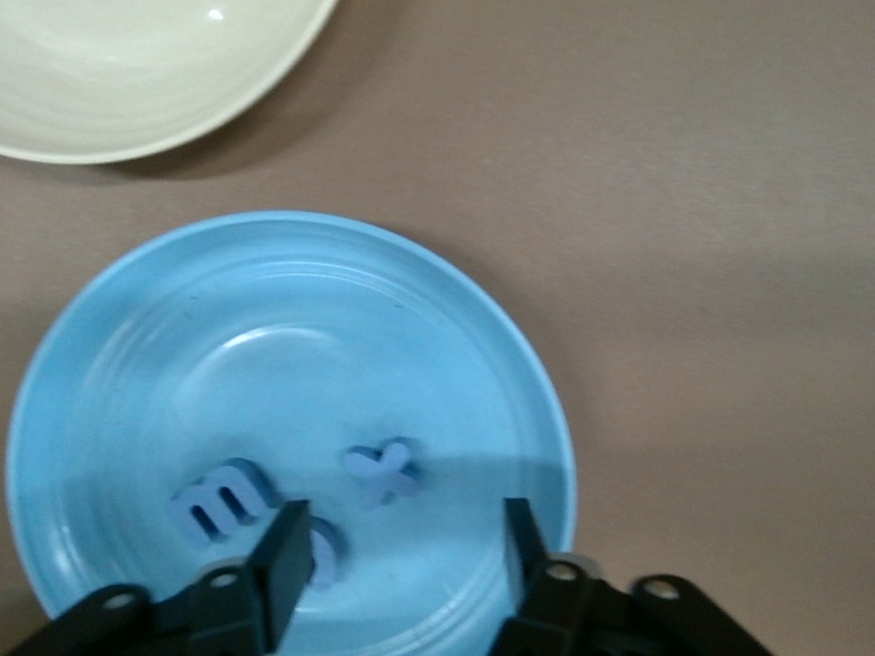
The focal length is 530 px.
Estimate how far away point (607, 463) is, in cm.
20.8
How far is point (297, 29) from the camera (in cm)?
16.8
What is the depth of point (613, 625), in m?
0.10
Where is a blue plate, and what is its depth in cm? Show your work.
Location: (123, 356)
Endpoints: (8, 433), (568, 433)
Size in pixels = 568 − 8 = 560 px
True size ≈ 19.1 cm
Distance = focal length × true size ÷ size in pixels = 530 × 19.1 ÷ 560 = 18.1 cm
